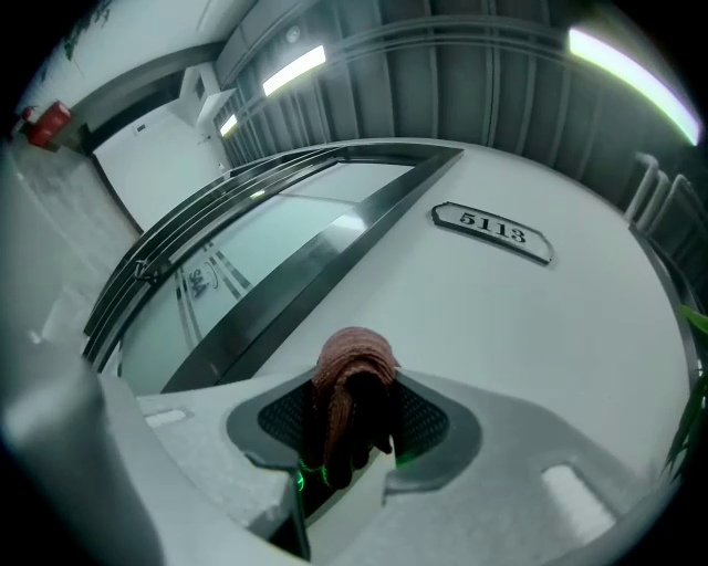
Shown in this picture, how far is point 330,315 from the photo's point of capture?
21.6 centimetres

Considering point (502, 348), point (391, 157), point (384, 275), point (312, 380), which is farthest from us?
point (391, 157)

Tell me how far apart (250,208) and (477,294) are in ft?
3.198

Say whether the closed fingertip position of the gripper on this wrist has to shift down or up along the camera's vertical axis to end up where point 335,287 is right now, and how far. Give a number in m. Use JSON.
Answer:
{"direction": "up", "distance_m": 0.046}

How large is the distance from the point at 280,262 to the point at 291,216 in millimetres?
269

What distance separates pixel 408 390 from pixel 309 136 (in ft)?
10.333

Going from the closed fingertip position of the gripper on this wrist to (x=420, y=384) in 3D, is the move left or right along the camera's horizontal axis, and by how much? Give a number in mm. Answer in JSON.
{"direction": "right", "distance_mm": 39}

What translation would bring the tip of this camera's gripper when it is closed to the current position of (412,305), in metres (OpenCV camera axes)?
(0.080, -0.024, 0.101)

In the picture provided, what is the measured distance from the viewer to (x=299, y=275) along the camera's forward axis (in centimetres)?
22.1

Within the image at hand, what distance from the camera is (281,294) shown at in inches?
8.02

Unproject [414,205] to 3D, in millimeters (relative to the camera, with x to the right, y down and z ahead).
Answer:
(143, -190, 373)

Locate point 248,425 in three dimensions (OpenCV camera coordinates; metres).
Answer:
(-0.036, 0.047, 0.040)

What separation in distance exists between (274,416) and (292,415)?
16mm

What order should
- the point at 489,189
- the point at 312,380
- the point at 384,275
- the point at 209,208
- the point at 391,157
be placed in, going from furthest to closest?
the point at 391,157 → the point at 209,208 → the point at 489,189 → the point at 384,275 → the point at 312,380

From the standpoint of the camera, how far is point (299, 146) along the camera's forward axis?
2.292 m

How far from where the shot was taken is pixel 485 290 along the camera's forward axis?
0.661 feet

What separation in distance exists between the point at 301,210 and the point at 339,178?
36.3 centimetres

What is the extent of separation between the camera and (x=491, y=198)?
14.54 inches

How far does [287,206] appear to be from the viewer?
655mm

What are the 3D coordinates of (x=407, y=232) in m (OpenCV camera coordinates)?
(0.101, -0.097, 0.306)

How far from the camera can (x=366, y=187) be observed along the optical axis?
2.100 ft

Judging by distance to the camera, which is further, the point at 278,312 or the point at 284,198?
the point at 284,198

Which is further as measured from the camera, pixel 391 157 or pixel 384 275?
pixel 391 157

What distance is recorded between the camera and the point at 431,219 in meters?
0.327

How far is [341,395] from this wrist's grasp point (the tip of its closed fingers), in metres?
0.034

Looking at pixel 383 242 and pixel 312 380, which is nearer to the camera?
pixel 312 380

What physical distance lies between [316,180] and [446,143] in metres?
1.231
